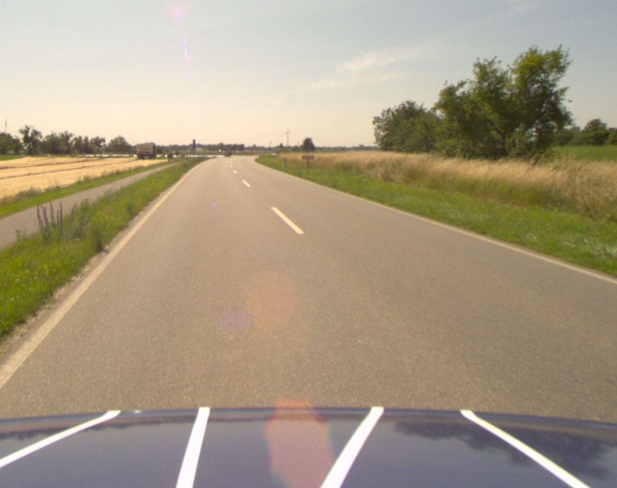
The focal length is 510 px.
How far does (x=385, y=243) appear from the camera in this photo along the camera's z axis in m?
9.45

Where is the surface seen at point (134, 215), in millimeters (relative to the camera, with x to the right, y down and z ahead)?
(-4131, -619, 11520)

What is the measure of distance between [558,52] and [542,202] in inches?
461

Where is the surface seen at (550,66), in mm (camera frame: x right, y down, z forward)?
(10410, -8012, 24313)

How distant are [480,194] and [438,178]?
3.59 m

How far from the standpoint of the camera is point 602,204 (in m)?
12.9

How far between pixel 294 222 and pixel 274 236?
200 centimetres

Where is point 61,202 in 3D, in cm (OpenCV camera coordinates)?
(-980, -148, 1880)

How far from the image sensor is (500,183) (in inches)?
669

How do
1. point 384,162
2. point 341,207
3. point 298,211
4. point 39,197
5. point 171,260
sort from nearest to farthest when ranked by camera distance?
point 171,260 → point 298,211 → point 341,207 → point 39,197 → point 384,162

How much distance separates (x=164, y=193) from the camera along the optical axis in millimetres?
18003

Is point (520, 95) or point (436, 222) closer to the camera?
point (436, 222)

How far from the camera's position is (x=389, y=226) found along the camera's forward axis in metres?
11.4

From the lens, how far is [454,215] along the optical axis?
523 inches

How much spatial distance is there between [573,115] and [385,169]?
26.7ft

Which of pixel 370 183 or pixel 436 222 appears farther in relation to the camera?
pixel 370 183

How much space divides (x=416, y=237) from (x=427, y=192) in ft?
33.3

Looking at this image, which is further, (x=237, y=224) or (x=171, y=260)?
(x=237, y=224)

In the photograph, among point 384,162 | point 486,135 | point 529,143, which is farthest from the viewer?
point 384,162

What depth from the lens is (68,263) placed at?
21.8 ft

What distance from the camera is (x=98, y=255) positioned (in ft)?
24.6

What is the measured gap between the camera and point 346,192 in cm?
1921

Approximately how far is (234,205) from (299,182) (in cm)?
1098
